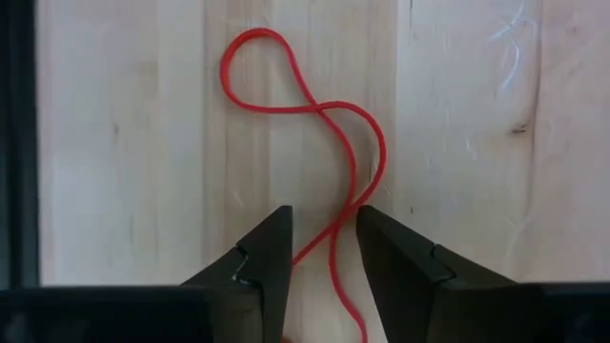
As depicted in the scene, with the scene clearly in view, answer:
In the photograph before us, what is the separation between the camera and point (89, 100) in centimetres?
9.9

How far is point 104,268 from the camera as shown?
0.10 metres

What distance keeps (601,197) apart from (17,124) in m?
0.18

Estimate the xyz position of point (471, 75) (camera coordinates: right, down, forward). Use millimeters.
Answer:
(46, -26, 85)

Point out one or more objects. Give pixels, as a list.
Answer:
- red band (315, 105)

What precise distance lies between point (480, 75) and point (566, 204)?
4.3 cm

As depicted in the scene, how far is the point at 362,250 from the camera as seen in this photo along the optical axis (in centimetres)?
9.1

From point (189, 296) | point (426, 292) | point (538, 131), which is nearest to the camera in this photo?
point (189, 296)

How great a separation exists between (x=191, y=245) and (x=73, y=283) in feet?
0.14

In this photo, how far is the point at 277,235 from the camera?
0.255 ft

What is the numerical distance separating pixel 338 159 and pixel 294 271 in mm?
37

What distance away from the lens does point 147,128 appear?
0.10 meters

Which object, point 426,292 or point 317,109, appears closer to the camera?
point 426,292

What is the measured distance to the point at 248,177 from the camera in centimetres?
9.4

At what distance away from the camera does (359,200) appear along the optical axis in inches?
3.60

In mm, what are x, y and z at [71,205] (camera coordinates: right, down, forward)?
(-74, 11, 98)

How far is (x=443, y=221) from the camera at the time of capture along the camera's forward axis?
0.09 meters
